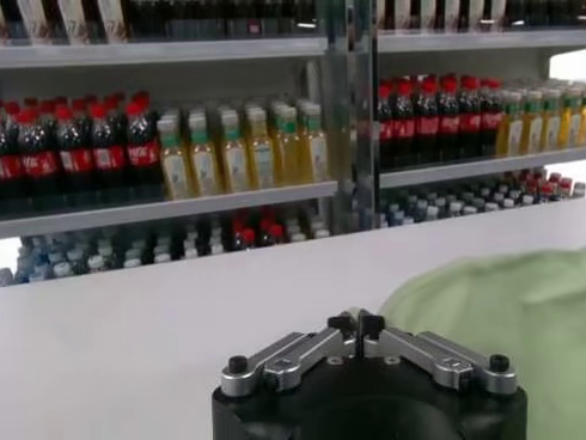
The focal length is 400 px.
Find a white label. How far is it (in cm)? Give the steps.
Pixel: (172, 160)
Edges: (172, 155), (179, 197)
Size in the image = sqrt((179 - 172)**2 + (197 - 155)**2) = 43 px
True size ~ 10.5 cm
Distance = focal length * true size / size in the image = 400 * 10.5 / 43 = 97.7 cm
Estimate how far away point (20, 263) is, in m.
1.05
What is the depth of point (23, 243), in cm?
114.8
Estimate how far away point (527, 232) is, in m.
0.53
